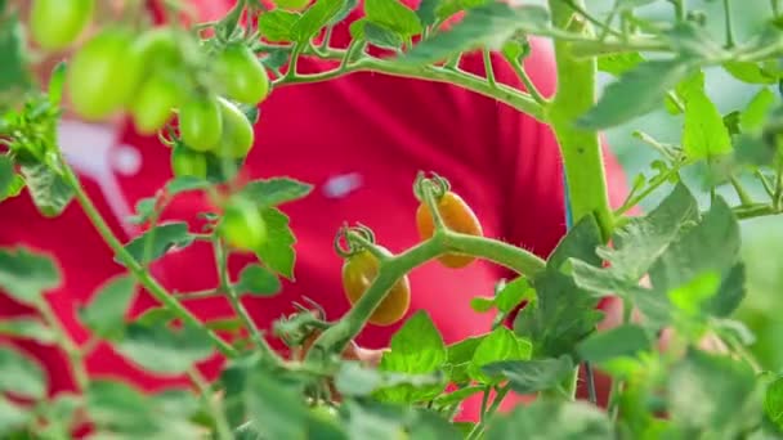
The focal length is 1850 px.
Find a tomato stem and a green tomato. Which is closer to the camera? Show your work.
Tomato stem: at (135, 264), depth ≈ 78.7 cm
Green tomato: at (103, 75), depth ≈ 64.7 cm
Compare the depths: 64.7 < 78.7
Answer: green tomato
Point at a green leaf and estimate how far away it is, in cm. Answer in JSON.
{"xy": [635, 93], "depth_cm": 71.9}
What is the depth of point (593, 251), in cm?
93.9
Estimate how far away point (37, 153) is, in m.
0.874
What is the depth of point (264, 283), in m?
0.784
